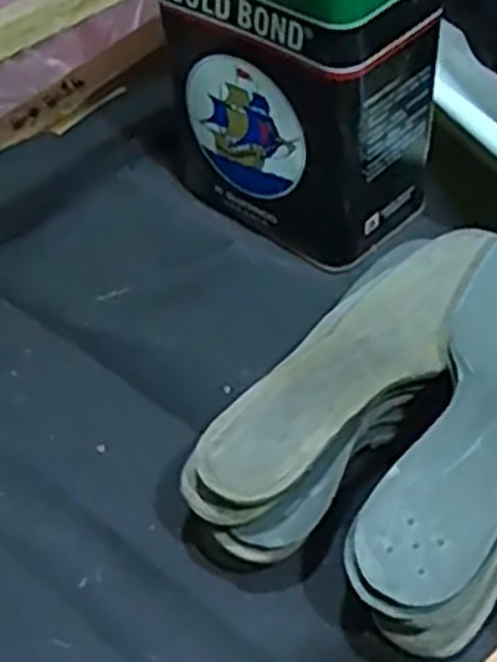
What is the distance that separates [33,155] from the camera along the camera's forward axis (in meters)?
0.735

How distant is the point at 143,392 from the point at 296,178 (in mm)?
171

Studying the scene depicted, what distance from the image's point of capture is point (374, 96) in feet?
1.729

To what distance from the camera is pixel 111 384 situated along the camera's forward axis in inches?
22.88

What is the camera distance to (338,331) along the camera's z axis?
1.688ft

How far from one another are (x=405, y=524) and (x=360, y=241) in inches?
9.61

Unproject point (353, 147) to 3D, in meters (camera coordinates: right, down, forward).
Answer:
(0.064, -0.112, 0.542)

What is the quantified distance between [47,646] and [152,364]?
202mm

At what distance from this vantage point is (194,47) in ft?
1.930

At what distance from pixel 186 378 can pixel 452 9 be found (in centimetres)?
39.9

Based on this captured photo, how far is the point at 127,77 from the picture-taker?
0.786 metres

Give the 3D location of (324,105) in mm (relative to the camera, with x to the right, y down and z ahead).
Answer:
(45, -135, 530)

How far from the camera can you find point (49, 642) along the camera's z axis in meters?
0.453

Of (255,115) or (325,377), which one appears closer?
(325,377)

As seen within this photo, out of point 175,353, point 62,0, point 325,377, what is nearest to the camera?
point 325,377

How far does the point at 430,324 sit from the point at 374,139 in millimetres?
122

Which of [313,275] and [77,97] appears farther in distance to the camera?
[77,97]

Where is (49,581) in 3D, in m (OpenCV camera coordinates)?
(-0.110, 0.138, 0.489)

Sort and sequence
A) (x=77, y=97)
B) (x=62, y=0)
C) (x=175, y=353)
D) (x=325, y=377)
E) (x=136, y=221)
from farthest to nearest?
1. (x=77, y=97)
2. (x=136, y=221)
3. (x=175, y=353)
4. (x=62, y=0)
5. (x=325, y=377)

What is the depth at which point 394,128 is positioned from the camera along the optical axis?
565mm

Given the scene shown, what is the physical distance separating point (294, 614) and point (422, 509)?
0.300ft

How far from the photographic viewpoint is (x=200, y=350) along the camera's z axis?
0.590 metres

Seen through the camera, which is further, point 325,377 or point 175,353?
point 175,353
